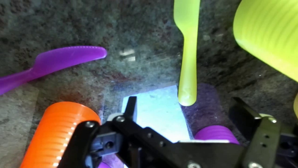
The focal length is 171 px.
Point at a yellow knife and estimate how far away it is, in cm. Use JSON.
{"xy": [190, 52], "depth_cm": 17.6}
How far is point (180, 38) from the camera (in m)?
0.17
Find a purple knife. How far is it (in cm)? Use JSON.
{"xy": [65, 58], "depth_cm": 17.8}
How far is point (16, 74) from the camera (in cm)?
19.0
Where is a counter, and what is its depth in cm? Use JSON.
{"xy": [139, 30], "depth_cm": 16.5}
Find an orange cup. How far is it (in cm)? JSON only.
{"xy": [59, 130], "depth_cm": 18.9}
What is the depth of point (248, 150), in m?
0.08
